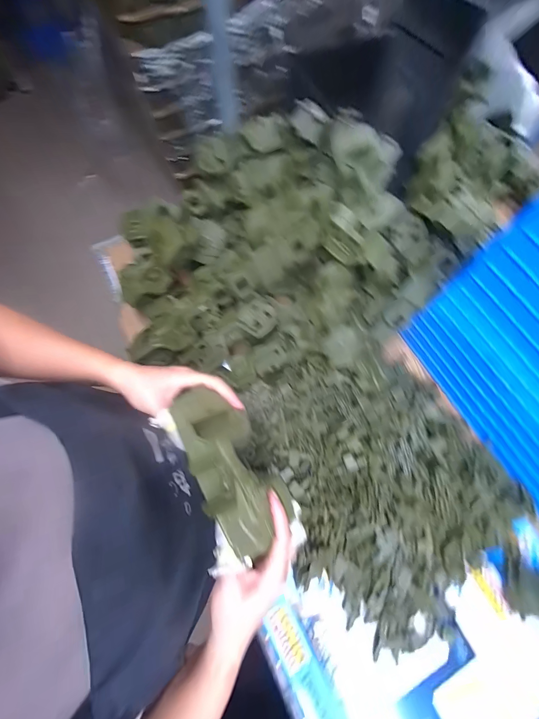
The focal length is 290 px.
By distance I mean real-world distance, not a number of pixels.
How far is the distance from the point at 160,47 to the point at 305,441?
1.297 meters

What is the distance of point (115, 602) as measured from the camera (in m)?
0.186

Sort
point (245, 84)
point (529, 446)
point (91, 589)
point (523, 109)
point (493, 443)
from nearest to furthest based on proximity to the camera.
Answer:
point (91, 589)
point (529, 446)
point (493, 443)
point (523, 109)
point (245, 84)

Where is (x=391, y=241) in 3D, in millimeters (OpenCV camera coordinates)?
(236, -228, 553)

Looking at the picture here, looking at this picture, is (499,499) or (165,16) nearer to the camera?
(499,499)

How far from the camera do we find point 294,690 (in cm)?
45.3

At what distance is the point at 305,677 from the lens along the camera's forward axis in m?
0.462

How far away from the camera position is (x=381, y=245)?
54.7cm

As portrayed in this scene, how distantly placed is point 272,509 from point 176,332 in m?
0.339

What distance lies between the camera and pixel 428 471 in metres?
0.480

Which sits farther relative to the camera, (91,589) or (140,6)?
(140,6)

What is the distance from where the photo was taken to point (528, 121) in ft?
2.218

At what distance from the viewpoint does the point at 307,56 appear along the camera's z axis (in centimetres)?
114.5

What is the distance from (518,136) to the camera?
0.702 metres

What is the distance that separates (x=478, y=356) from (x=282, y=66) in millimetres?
1346

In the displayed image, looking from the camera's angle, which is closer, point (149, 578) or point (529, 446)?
point (149, 578)

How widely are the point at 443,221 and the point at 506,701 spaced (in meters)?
0.816

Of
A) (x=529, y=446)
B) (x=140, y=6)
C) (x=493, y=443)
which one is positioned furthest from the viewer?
(x=140, y=6)

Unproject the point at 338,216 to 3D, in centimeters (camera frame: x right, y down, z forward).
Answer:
(11.5, -23.9, 48.0)

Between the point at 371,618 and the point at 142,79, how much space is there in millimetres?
1636

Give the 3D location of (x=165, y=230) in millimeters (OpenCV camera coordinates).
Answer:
(-186, -231, 512)

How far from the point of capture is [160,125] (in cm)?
119.0

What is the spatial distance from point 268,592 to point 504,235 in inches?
17.89
